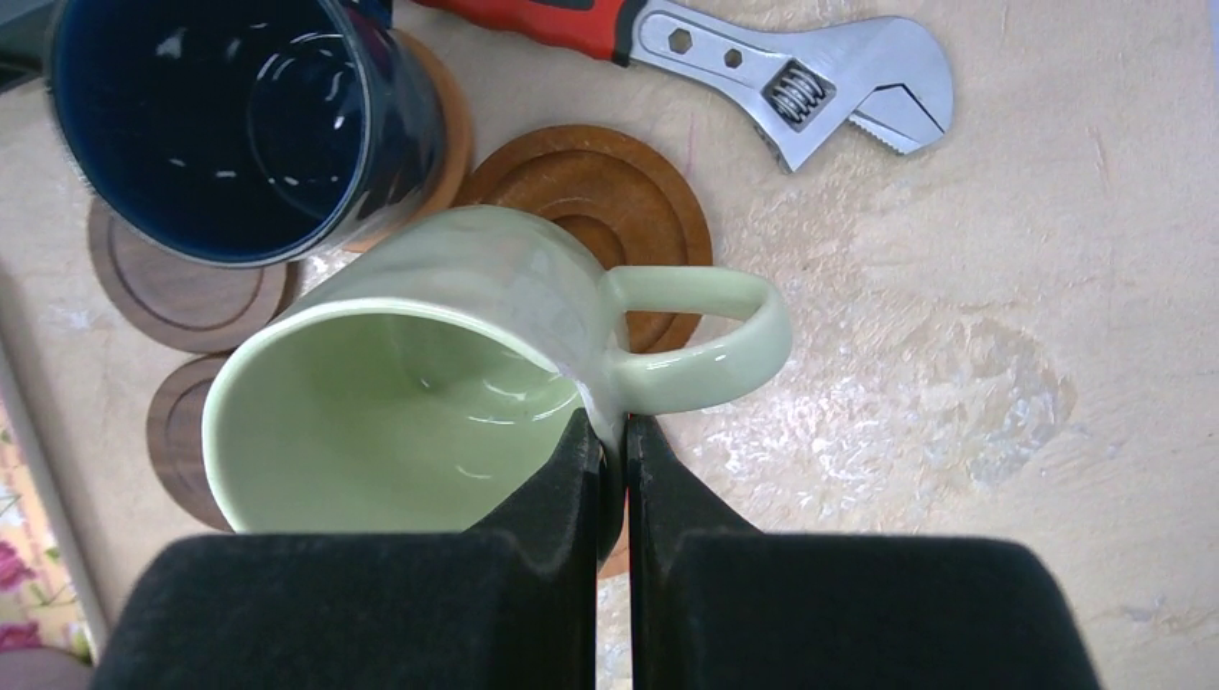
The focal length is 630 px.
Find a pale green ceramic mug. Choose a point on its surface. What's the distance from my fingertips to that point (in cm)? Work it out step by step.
Where the fingertips would meet: pixel (614, 419), depth ≈ 15.0 cm
Pale green ceramic mug: pixel (391, 406), depth ≈ 17.6 cm
Forward = object depth - fingertip depth = 17.6 - 15.0 = 2.6 cm
Right of the fingertips ≈ -6.3 cm
Down from the fingertips ≈ -0.1 cm
Distance = sqrt(forward^2 + right^2 + down^2) = sqrt(2.6^2 + (-6.3)^2 + (-0.1)^2) = 6.8 cm
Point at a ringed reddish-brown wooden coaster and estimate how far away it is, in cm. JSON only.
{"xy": [176, 410], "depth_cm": 28.3}
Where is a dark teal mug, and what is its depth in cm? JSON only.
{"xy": [247, 111], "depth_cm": 23.3}
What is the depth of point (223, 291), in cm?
26.8
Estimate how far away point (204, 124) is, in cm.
21.4
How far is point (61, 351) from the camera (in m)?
0.285
